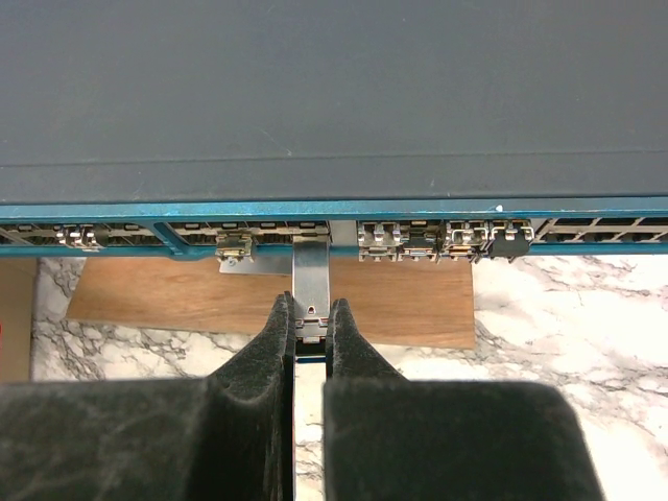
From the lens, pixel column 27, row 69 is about 16.2 centimetres away.
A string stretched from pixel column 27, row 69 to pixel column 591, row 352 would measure 46.8 centimetres.
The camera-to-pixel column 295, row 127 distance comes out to 14.4 centimetres.
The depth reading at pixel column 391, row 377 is 7.9 centimetres.
